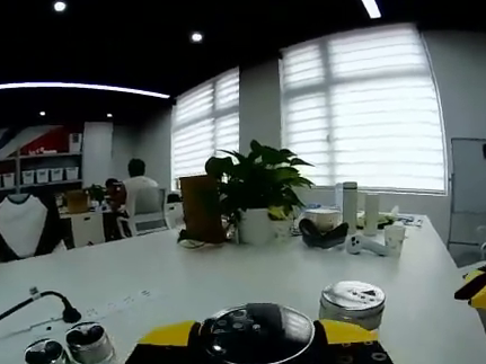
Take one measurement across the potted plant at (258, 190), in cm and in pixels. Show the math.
Actual size ~ 29.1 cm
Edges: (221, 205), (300, 175)
Size in the image = sqrt((300 - 221)**2 + (205 - 175)**2) = 85 px
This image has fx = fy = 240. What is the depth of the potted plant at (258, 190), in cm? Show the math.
Depth = focal length * actual size / size in the image = 240 * 29.1 / 85 = 82.2 cm
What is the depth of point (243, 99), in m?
2.786
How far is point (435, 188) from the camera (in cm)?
164.9
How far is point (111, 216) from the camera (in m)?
2.430
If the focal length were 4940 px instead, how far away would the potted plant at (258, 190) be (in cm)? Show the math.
Depth = focal length * actual size / size in the image = 4940 * 29.1 / 85 = 1691.2 cm
